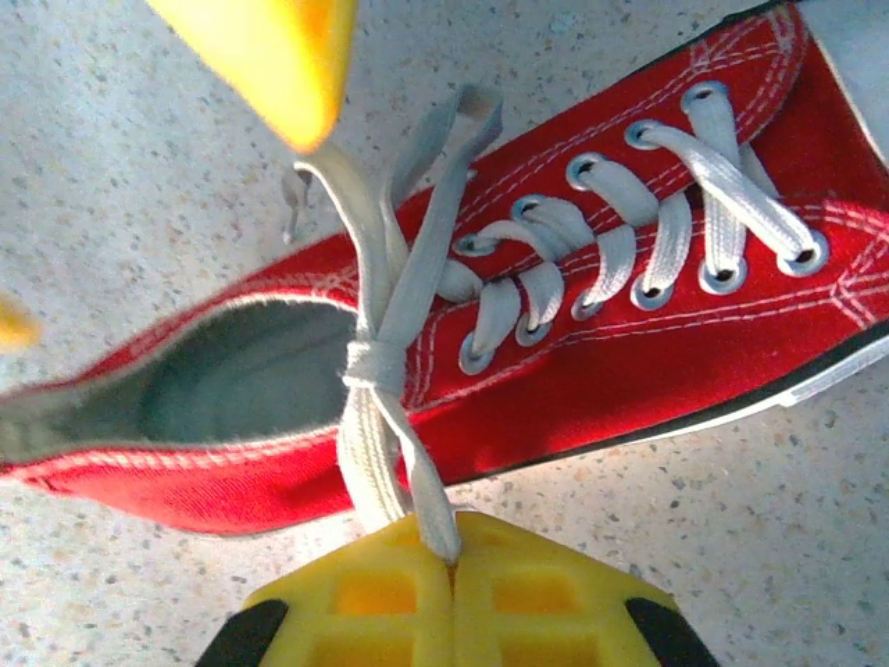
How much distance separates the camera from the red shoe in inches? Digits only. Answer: 4.8
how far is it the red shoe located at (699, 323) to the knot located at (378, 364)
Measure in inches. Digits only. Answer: 2.9
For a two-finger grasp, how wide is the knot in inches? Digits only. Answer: 0.4
